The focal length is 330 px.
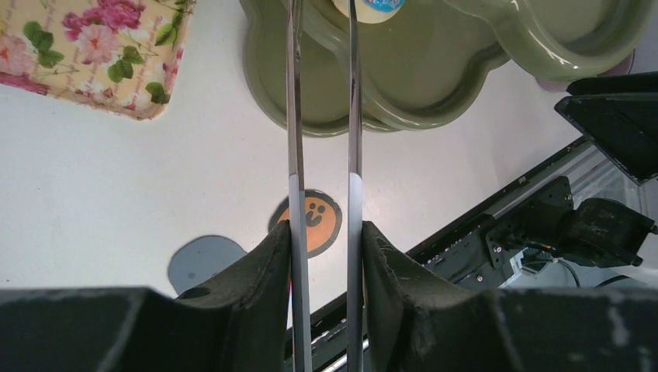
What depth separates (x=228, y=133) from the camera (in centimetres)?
35.4

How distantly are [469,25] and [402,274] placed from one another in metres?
0.279

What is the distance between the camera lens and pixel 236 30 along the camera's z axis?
0.342 meters

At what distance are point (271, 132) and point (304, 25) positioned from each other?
0.153 meters

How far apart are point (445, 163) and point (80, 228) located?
43.5 cm

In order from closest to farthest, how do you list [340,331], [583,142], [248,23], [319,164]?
[248,23]
[319,164]
[340,331]
[583,142]

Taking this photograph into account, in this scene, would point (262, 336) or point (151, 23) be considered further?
point (151, 23)

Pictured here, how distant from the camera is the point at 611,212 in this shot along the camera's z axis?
1.376 feet

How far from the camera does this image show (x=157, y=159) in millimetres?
332

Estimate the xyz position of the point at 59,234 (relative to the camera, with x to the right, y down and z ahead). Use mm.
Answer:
(-255, 44, 310)

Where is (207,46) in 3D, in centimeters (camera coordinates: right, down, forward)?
(-12.4, -14.2, 33.4)

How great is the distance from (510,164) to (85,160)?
55.0cm

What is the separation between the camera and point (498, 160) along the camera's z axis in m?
0.507

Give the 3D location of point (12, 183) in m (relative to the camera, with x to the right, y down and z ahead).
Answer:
(-0.281, -0.003, 0.291)

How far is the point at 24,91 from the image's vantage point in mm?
285

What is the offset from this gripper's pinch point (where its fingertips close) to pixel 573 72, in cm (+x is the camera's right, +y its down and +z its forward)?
(12.7, -7.7, 2.2)

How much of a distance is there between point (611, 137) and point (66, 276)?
48.1 centimetres

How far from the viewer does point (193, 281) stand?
1.182ft

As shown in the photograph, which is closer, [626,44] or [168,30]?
[626,44]

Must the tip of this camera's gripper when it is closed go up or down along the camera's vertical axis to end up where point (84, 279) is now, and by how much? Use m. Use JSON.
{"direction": "down", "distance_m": 0.073}

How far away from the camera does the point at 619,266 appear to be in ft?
1.353

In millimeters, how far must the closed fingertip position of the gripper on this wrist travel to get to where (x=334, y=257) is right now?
284

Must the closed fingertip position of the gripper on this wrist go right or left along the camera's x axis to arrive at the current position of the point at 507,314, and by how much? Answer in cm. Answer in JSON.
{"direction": "right", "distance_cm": 1.9}

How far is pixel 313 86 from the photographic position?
37.7 centimetres

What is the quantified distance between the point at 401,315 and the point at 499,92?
517 millimetres

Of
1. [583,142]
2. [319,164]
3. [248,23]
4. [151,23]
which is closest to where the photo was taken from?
[151,23]

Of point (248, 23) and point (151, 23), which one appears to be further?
point (248, 23)
